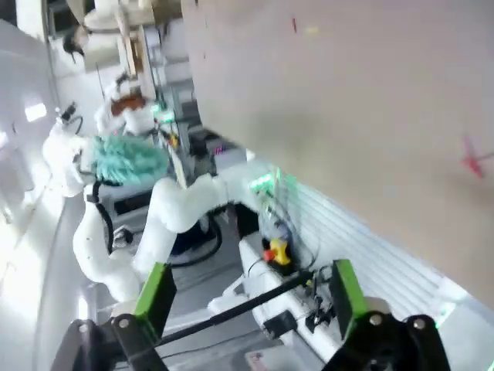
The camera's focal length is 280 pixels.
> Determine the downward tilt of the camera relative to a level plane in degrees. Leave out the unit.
20
